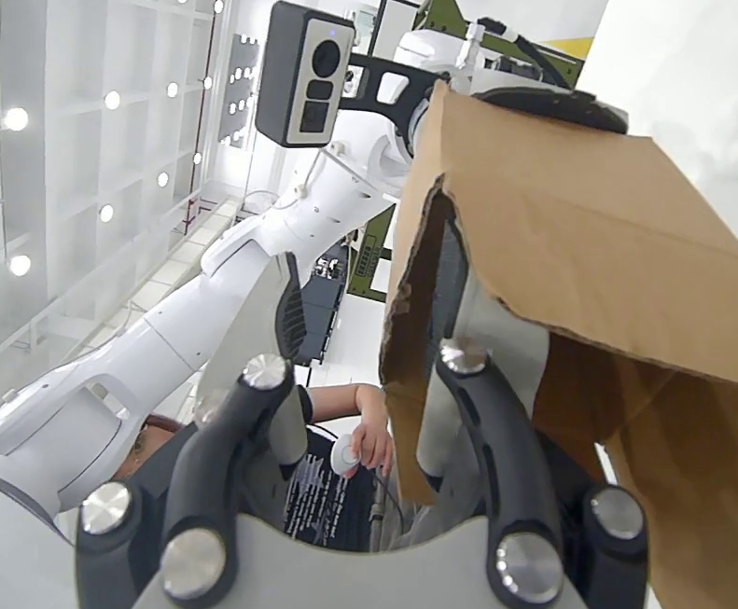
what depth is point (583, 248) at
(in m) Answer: 0.10
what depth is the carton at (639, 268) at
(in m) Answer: 0.10
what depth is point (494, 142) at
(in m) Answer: 0.12
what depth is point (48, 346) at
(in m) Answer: 4.92
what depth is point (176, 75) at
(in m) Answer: 5.35
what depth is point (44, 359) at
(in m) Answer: 4.90
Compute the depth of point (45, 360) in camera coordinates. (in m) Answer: 4.90
